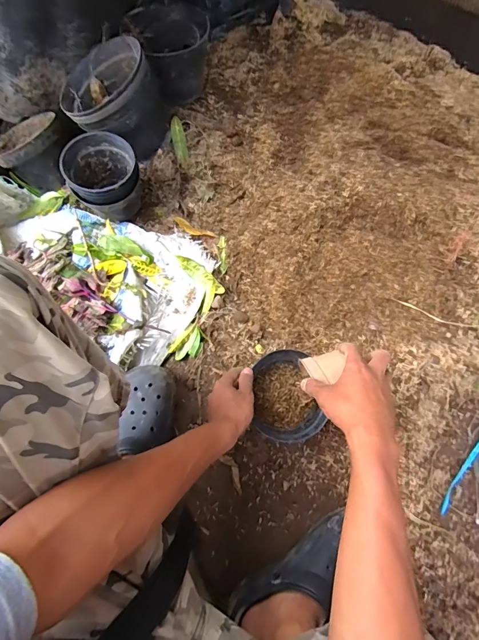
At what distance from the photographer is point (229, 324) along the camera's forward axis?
0.696 m

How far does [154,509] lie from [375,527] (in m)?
0.202

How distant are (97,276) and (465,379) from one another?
2.425 ft

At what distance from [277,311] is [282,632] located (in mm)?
479

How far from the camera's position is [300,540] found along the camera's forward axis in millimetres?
583

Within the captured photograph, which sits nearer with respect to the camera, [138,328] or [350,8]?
[138,328]

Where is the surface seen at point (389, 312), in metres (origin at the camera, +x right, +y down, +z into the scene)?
(0.301, -0.014, 0.707)

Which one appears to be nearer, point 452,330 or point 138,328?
point 138,328

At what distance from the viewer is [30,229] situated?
69.3 cm

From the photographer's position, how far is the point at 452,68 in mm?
898

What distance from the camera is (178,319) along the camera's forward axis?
68.0 centimetres

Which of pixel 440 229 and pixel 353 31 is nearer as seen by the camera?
pixel 440 229

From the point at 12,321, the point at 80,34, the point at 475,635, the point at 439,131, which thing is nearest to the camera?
the point at 12,321

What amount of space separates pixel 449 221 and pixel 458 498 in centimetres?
53.2

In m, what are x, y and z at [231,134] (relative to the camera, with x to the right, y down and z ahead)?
(-0.017, -0.407, 0.773)

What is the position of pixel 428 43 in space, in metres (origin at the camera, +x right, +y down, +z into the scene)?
(0.478, -0.699, 0.892)

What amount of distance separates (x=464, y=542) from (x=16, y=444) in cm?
74.4

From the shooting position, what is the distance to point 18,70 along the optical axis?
2.159ft

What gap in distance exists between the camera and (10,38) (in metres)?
0.624

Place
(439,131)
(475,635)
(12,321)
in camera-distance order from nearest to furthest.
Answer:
1. (12,321)
2. (475,635)
3. (439,131)

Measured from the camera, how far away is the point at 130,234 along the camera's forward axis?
68.6cm

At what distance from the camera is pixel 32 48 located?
0.635m
